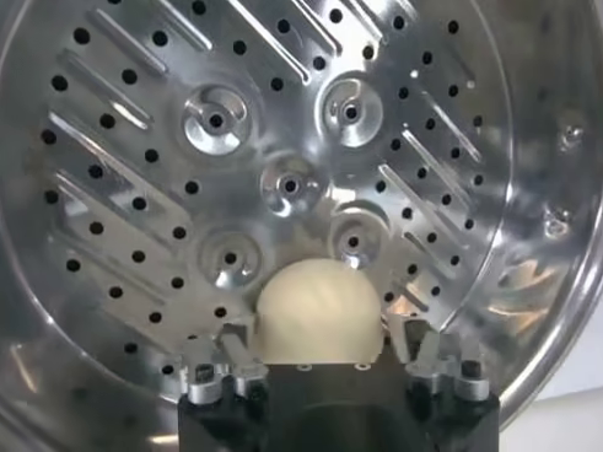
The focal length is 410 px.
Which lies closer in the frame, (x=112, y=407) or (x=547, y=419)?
(x=112, y=407)

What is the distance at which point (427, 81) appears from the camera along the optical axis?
0.757 ft

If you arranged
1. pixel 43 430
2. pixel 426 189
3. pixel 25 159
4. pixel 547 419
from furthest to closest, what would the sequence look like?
pixel 547 419, pixel 426 189, pixel 25 159, pixel 43 430

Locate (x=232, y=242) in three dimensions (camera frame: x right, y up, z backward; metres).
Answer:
(-0.038, -0.009, -0.223)

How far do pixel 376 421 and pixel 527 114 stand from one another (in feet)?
0.657

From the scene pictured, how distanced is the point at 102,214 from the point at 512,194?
0.792 feet

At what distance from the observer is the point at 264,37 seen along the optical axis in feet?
0.662

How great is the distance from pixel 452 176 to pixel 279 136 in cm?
11.2

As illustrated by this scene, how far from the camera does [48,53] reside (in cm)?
17.9

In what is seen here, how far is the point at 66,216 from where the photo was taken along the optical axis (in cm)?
19.9

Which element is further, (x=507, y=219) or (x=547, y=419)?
(x=547, y=419)

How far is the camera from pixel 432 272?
0.263m

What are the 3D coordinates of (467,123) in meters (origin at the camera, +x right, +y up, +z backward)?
(0.100, 0.062, -0.243)

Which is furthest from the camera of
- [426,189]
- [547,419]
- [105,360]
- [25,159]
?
[547,419]

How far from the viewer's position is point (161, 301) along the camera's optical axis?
0.725ft

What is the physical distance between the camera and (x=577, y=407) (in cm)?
52.7

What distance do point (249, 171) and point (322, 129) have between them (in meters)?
0.046

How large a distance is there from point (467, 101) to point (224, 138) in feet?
0.474

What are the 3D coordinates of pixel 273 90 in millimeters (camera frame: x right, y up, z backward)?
(-14, 70, -209)

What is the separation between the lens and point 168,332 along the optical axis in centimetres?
22.6

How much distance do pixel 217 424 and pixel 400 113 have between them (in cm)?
18.4

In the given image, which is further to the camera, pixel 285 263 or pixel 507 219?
pixel 507 219

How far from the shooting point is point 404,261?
25.5 centimetres
